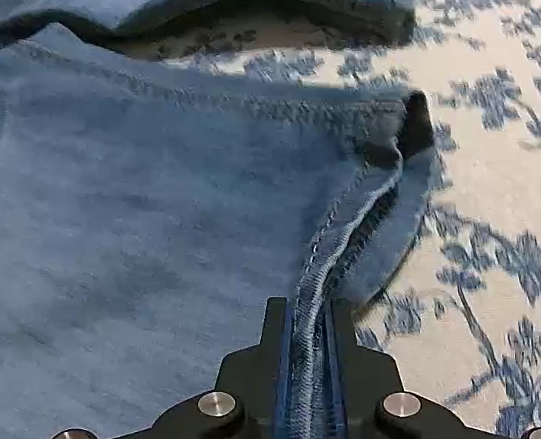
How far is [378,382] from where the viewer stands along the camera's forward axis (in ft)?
0.291

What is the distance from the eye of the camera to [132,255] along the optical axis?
6.29 inches

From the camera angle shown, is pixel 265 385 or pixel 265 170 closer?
pixel 265 385

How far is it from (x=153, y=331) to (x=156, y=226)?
42 millimetres

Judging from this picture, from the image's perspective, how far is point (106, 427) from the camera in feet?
0.385

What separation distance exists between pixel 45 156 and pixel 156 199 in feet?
0.230

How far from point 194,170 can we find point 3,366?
0.100m

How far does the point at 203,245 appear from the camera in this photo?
0.519 ft

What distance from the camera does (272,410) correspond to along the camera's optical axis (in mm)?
81

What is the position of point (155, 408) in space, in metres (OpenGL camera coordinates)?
(-0.032, -0.051, -0.120)

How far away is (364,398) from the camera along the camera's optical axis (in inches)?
3.32

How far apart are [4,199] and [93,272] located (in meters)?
0.071

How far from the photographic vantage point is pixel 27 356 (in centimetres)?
13.6

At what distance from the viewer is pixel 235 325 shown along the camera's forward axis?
0.136 metres

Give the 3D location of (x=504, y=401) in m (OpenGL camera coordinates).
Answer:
(0.061, -0.050, -0.110)

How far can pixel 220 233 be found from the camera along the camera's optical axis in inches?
6.29

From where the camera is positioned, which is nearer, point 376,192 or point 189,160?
point 376,192

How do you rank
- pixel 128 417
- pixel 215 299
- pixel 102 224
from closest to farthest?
pixel 128 417, pixel 215 299, pixel 102 224

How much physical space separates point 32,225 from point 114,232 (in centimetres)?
4.0

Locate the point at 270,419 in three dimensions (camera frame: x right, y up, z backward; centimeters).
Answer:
(0.0, -3.5, -7.9)

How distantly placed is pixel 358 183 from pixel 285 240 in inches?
1.25

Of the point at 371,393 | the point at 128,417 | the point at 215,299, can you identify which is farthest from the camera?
the point at 215,299

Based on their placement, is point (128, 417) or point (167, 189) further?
point (167, 189)
